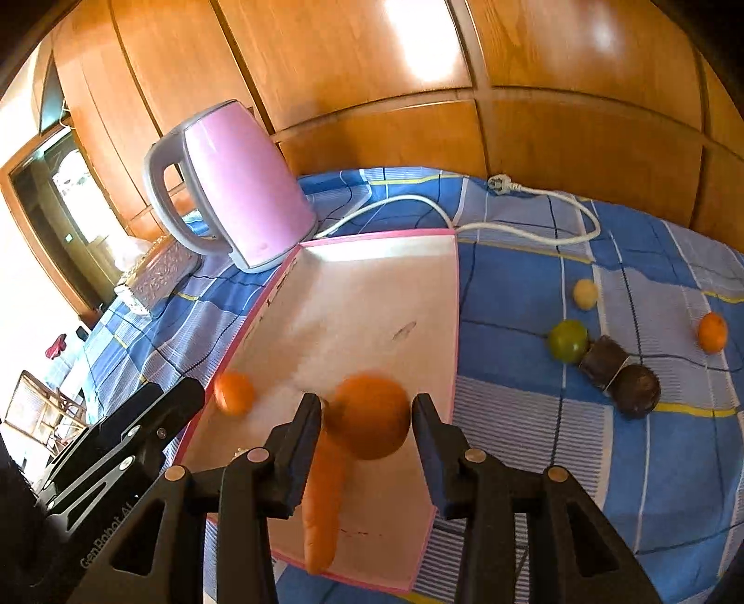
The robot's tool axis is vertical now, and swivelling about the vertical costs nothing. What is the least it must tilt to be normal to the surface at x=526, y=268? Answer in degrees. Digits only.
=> 0
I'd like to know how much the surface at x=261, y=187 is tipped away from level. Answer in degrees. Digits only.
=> 84
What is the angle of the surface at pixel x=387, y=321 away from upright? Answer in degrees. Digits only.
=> 88
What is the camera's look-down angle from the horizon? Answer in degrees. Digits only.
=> 42
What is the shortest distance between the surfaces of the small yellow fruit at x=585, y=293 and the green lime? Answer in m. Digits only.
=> 0.04
